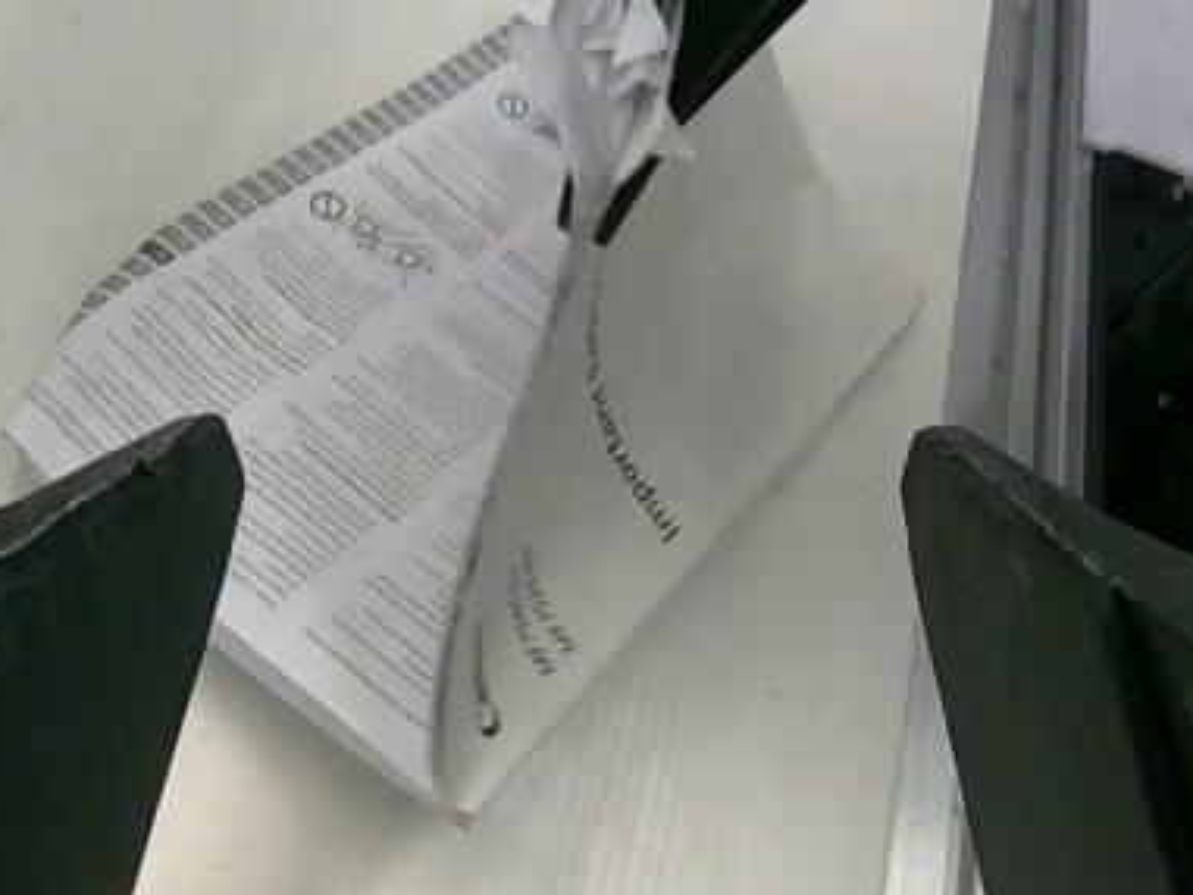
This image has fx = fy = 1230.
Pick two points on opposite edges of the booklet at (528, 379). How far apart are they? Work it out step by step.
Real span: about 18.8 cm
Opposite edges: (283, 157), (712, 546)
Span in the image = sqrt((712 - 283)^2 + (546 - 157)^2) = 579 px
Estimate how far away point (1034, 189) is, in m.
0.501
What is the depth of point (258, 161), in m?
0.404
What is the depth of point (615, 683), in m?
0.341
